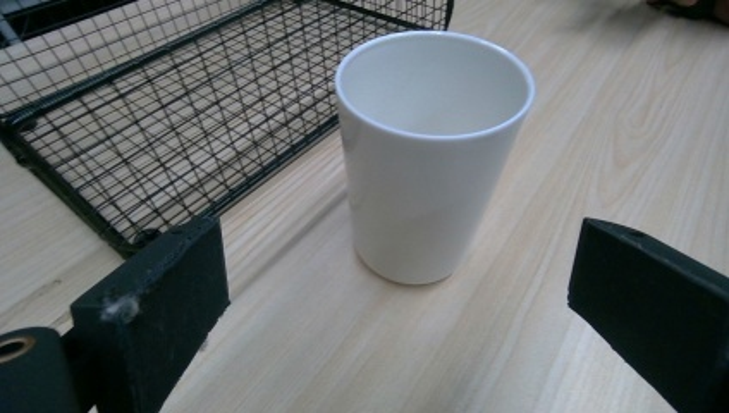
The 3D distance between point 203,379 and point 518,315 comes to fifteen centimetres.
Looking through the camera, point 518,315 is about eighteen centimetres away.
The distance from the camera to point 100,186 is twenty-four centimetres.
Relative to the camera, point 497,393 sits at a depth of sixteen centimetres.
